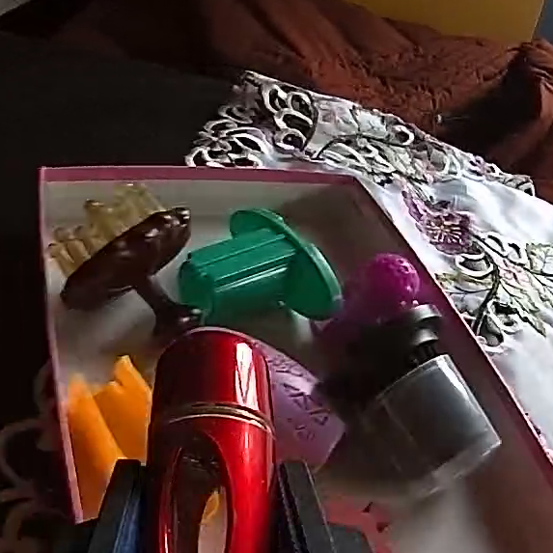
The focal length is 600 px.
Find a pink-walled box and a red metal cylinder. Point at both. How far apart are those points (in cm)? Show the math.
Pink-walled box: pixel (503, 544), depth ≈ 21.8 cm
Red metal cylinder: pixel (208, 439), depth ≈ 10.8 cm
Gap across the image ≈ 14.6 cm
Depth gap = 21.8 − 10.8 = 11.0 cm
Distance = √(gap across the image² + depth gap²) = √(14.6² + 11.0²) = 18.3 cm
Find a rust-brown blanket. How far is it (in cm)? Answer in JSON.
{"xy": [513, 104], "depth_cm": 66.6}
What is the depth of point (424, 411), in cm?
21.1
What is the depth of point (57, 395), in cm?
19.5
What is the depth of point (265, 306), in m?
0.277
